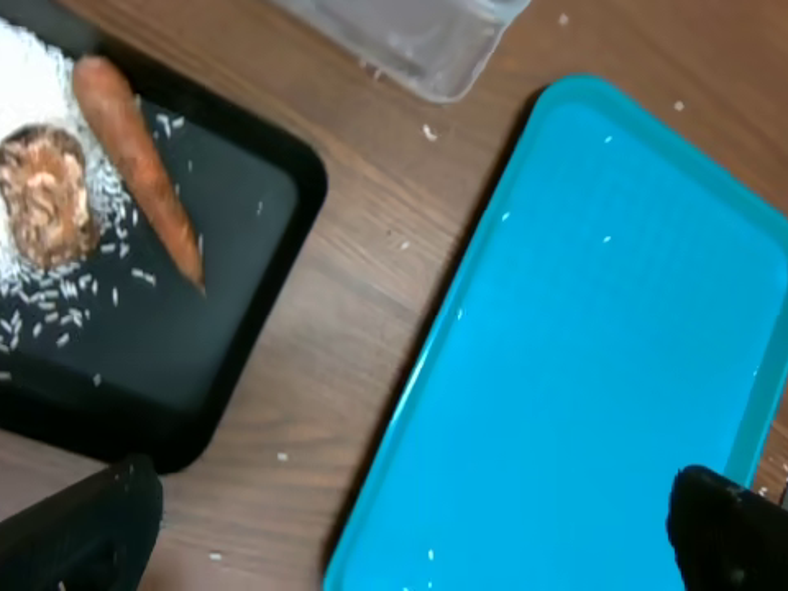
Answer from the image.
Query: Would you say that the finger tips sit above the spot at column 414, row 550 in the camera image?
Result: yes
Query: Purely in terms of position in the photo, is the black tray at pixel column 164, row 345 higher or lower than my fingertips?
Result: higher
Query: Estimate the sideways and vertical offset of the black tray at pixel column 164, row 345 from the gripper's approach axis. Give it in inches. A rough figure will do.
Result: 5 in left, 3 in down
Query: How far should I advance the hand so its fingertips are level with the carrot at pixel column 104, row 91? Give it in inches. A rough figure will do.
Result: 8 in
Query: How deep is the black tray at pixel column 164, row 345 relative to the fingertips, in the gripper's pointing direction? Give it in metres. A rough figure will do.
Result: 0.18 m
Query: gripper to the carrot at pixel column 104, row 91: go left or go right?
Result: left
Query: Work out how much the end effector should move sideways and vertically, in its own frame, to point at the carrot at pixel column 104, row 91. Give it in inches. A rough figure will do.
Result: 6 in left, 2 in up
